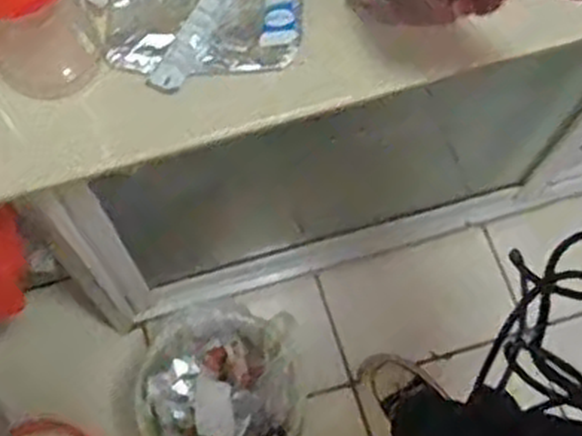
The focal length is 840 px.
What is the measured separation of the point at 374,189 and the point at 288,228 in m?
0.16

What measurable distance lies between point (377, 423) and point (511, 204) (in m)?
0.42

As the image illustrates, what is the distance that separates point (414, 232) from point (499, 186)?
0.523ft

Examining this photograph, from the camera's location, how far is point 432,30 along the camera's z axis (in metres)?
0.74

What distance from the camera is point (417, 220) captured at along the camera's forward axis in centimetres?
146.0

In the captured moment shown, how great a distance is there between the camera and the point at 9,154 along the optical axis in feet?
2.28

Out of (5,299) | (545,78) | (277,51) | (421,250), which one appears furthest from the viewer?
(421,250)

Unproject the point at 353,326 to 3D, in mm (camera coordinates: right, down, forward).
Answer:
(105, 183, 1459)

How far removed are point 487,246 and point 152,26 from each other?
2.901 ft

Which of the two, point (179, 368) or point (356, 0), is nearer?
point (356, 0)

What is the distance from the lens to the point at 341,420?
53.50 inches

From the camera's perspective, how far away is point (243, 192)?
4.598 ft

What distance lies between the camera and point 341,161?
4.693 ft

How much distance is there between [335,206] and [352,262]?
10.2 cm

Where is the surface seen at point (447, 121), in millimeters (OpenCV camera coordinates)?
(256, -160, 1402)

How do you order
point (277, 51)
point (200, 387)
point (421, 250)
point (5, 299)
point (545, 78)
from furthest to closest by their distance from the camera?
point (421, 250) > point (545, 78) > point (200, 387) > point (5, 299) > point (277, 51)

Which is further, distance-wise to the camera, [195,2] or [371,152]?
[371,152]

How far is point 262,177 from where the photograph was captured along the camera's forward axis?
1409 mm

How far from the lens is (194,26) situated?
2.364 feet

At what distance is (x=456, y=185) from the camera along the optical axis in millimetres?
1439

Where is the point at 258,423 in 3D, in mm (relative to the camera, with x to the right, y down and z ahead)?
(-44, 265, 1114)

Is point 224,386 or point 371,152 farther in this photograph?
point 371,152

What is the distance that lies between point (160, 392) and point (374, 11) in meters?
0.62
